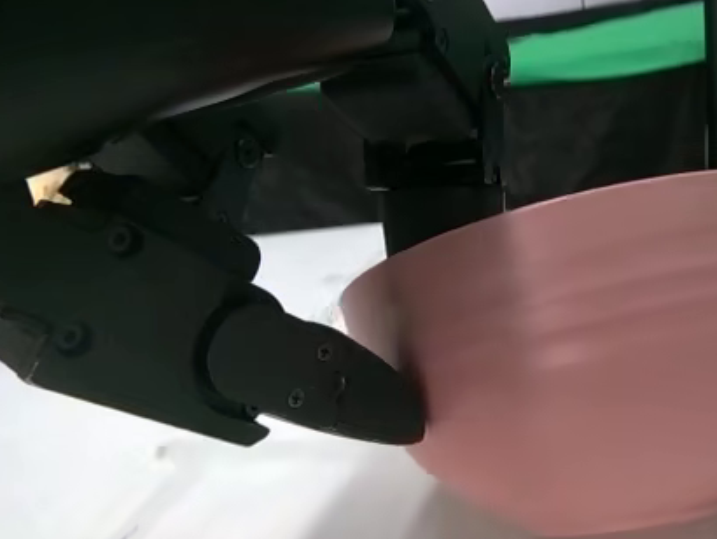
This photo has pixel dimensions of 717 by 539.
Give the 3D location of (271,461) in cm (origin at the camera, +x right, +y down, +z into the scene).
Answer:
(-3.0, 6.7, 25.2)

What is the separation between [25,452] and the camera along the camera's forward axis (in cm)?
28.0

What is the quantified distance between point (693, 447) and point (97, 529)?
0.596 feet

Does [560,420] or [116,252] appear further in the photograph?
[560,420]

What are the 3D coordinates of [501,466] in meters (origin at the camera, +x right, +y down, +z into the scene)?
(0.027, 0.037, 0.133)

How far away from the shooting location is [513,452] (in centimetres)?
12.9

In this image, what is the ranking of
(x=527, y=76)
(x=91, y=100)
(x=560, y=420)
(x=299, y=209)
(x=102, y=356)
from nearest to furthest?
(x=91, y=100), (x=102, y=356), (x=560, y=420), (x=527, y=76), (x=299, y=209)

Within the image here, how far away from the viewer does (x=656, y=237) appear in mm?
110

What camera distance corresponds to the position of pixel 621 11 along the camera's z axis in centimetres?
109.3

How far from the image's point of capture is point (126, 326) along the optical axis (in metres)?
0.09

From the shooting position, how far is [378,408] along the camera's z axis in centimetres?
12.7

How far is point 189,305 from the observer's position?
10.1cm

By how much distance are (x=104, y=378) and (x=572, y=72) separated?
2.127 ft

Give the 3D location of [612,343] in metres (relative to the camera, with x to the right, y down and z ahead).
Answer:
(0.043, 0.012, 0.114)

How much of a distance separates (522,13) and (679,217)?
5.708ft

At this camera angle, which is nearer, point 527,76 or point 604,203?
point 604,203

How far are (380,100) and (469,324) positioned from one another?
0.04 m

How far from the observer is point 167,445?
0.885ft

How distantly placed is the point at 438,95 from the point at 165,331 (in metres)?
0.06

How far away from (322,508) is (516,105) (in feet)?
1.74

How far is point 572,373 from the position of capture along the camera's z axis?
117 millimetres

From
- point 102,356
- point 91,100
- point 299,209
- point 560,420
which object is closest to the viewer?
point 91,100

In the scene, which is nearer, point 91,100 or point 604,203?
point 91,100
